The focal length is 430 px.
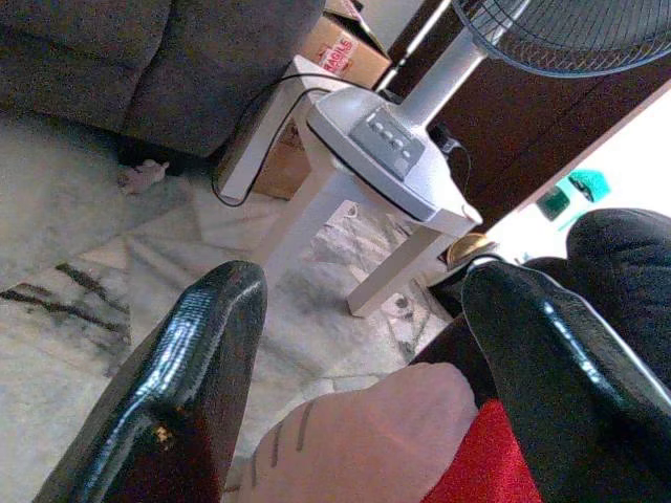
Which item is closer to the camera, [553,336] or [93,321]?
[553,336]

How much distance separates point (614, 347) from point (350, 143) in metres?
0.51

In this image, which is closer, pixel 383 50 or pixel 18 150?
pixel 18 150

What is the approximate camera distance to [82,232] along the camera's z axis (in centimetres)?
66.7

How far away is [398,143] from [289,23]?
0.896ft

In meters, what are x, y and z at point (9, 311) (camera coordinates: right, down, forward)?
(-0.415, 0.078, 0.537)

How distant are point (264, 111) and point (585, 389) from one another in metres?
0.78

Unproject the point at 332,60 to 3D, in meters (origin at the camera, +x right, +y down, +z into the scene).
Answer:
(-0.011, -0.372, 0.832)

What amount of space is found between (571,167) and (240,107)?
2.887 ft

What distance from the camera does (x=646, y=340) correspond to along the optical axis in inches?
13.21

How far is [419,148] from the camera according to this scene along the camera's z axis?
641 millimetres

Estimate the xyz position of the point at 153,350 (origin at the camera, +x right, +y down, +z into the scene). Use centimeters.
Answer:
(-2.7, 1.4, 6.1)

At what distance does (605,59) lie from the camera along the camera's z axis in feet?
1.47

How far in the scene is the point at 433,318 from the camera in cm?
110.2

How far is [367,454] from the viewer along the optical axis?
0.42 meters

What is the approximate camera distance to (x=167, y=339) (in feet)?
0.21

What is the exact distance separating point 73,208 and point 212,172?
0.28 meters

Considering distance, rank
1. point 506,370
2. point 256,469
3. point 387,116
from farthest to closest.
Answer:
point 387,116
point 256,469
point 506,370

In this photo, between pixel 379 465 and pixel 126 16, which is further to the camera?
pixel 126 16

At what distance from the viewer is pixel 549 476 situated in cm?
7.0

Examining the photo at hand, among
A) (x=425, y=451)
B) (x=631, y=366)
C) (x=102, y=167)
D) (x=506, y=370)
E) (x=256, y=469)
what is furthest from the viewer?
(x=102, y=167)

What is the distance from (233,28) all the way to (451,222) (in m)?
0.48

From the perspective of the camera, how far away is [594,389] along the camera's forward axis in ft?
0.20
